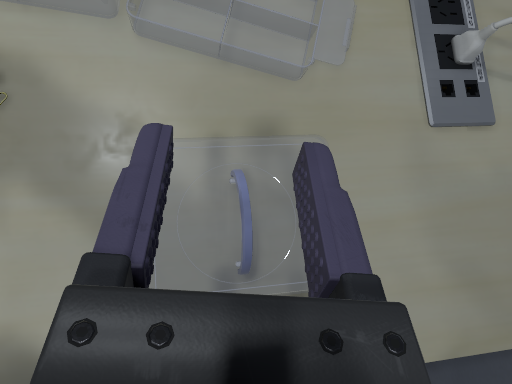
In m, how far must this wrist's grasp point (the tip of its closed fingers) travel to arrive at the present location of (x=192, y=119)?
0.170

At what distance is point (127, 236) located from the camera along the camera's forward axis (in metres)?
0.086

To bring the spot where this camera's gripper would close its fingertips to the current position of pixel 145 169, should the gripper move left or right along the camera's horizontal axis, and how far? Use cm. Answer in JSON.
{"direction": "left", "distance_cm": 2.5}

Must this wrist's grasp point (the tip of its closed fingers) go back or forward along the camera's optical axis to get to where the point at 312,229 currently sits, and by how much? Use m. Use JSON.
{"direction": "back", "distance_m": 0.024}

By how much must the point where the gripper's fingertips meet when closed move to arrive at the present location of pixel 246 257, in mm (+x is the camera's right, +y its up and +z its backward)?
(1, -58, -105)

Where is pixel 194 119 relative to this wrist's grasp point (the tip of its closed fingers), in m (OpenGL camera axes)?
(-0.043, 0.044, -0.159)

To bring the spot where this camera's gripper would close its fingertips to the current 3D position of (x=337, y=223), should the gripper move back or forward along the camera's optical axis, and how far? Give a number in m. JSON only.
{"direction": "back", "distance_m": 0.028}

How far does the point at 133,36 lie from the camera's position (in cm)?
29.0

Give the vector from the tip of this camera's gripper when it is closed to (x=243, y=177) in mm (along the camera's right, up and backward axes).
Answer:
(-2, -5, -115)

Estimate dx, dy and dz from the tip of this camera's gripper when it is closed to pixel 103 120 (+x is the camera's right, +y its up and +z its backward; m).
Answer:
(-0.111, 0.040, -0.146)

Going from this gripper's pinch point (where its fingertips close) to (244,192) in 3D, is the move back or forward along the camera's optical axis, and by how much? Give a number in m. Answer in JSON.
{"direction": "forward", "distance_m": 0.105}

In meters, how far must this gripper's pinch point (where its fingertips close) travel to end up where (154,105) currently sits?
0.180

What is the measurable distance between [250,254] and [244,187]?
0.044 metres

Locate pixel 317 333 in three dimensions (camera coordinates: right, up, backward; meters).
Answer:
(0.012, -0.027, -0.068)

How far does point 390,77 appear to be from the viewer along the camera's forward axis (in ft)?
1.069

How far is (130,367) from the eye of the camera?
5.8 cm

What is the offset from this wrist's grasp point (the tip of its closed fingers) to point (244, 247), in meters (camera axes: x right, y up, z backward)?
(-0.001, -0.051, -0.101)

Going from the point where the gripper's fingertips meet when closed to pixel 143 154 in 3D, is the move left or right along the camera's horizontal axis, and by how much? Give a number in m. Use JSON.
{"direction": "left", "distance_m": 0.027}
